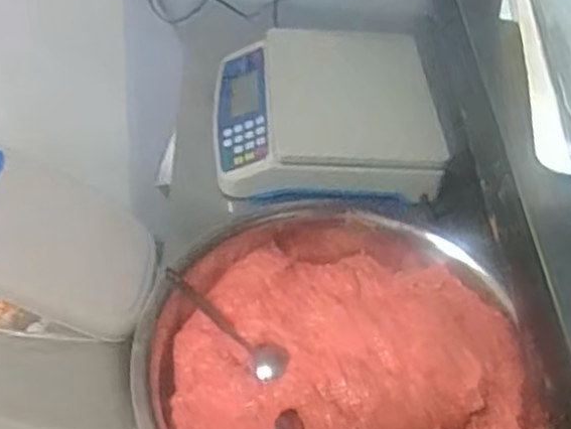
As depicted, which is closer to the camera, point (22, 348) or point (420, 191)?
point (420, 191)

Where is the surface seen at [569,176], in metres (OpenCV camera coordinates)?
(0.137, -0.018, 0.347)

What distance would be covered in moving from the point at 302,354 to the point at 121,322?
0.548m

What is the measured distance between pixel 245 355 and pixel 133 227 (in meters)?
0.584

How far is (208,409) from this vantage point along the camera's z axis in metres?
0.462

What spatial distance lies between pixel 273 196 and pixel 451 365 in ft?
0.980

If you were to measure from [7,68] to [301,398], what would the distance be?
845mm

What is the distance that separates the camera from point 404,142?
34.58 inches

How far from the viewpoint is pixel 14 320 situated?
113.1cm

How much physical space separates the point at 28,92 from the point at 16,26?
0.399 feet

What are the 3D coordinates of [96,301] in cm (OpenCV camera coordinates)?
(-26.1, 12.0, 94.3)

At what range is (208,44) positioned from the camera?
37.07 inches

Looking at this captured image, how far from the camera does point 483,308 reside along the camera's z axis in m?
0.525

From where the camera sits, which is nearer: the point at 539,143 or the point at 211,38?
the point at 539,143

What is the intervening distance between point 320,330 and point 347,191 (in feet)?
0.839

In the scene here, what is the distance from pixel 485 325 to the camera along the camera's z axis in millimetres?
506

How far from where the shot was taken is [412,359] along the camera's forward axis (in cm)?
46.3

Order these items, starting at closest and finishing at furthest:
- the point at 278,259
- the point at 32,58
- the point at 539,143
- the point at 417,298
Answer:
the point at 539,143 → the point at 417,298 → the point at 278,259 → the point at 32,58

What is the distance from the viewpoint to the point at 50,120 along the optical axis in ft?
3.799

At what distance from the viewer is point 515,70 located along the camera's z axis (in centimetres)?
40.5

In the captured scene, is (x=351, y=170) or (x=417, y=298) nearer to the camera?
(x=417, y=298)

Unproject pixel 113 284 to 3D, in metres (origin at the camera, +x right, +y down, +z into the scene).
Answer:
(-0.240, 0.098, 0.954)

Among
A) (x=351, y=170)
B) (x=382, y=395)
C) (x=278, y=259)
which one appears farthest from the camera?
(x=351, y=170)
